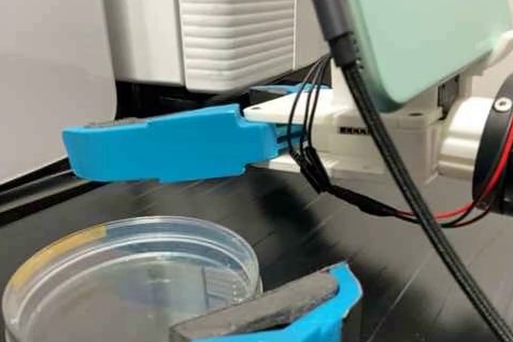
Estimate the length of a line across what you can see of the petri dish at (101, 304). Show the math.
Actual size ≈ 8.6 cm
Edges: (4, 320), (259, 275)
Apparent size = √((259 - 4)² + (320 - 275)²) = 259 px
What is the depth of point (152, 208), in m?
0.277
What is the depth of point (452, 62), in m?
0.158
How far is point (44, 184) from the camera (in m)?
0.295
